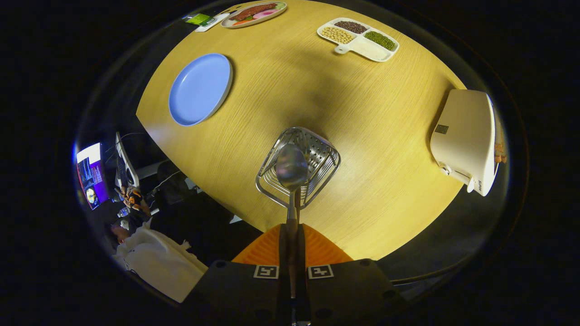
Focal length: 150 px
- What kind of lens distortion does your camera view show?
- Strong fisheye distortion with dark edges
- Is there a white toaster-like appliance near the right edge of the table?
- Yes, a white toaster-like appliance is near the table's right edge.
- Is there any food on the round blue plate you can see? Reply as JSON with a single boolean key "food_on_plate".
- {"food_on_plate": false}
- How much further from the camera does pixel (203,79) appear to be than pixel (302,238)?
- 127 millimetres
